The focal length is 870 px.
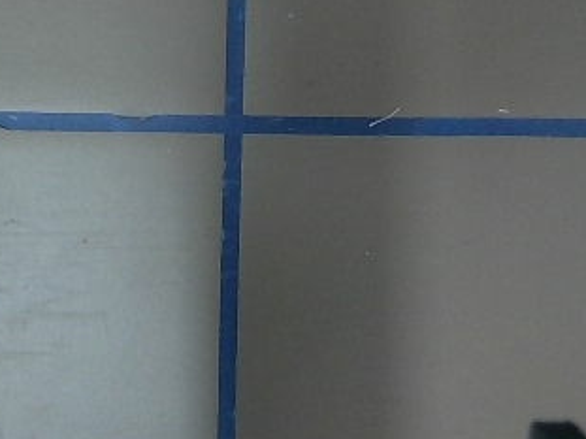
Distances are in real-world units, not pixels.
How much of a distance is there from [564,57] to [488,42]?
0.042 metres

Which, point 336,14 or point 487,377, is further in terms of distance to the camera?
point 487,377

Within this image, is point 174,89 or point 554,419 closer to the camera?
point 174,89

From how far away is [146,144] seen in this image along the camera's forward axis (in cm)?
46.2

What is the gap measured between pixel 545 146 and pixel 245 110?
0.163 meters

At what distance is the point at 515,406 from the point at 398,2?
0.763 feet

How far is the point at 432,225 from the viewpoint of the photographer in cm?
49.0

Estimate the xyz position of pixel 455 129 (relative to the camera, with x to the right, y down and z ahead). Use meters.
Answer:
(0.087, -0.049, 0.481)

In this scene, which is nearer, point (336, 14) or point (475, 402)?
point (336, 14)

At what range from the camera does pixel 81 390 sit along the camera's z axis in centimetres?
48.3

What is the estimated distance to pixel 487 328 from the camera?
0.504m

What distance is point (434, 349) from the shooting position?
50.3 cm

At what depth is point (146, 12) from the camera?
44.9 centimetres

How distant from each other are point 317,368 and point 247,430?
0.171 feet

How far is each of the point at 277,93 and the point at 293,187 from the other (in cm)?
5.2

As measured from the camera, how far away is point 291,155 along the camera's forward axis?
47.3 cm

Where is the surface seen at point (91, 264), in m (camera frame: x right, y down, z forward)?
(-0.110, 0.025, 0.471)

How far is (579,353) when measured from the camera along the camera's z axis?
51.3 cm

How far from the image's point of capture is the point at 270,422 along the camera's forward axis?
500mm

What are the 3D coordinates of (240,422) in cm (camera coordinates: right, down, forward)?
(-3.0, 11.2, 49.8)

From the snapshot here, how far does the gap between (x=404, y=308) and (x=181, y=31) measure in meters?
0.194
